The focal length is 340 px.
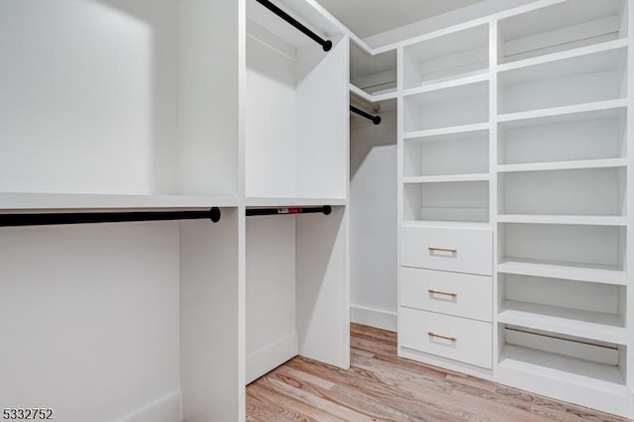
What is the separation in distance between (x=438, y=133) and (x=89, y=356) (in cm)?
199

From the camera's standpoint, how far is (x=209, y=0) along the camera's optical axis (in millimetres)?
1355

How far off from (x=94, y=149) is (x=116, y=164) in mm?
89

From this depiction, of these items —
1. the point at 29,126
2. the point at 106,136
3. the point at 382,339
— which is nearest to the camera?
the point at 29,126

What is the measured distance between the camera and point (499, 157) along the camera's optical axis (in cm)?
192

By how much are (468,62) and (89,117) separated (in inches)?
86.4

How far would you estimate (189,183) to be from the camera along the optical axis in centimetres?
141

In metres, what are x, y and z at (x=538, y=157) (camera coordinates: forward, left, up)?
(2.05, -1.33, 0.32)

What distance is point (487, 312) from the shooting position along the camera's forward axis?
1.85 meters

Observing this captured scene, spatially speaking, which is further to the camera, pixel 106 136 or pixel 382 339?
pixel 382 339

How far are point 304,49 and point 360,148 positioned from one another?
989mm

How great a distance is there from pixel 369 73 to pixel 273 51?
102 cm

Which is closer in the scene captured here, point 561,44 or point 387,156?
point 561,44

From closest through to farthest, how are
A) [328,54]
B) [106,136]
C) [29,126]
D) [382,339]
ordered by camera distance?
[29,126] < [106,136] < [328,54] < [382,339]

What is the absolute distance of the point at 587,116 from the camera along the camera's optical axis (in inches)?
70.1

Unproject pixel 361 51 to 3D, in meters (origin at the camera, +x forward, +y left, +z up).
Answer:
(2.19, -0.28, 1.03)

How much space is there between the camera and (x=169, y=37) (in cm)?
145

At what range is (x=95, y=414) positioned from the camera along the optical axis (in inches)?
48.7

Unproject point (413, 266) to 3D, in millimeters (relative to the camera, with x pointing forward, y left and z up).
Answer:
(2080, -588, -341)

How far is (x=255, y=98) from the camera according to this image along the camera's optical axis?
1863mm

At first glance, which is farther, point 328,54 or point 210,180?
point 328,54

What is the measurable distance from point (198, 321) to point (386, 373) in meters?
1.11

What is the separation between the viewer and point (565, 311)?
75.0 inches
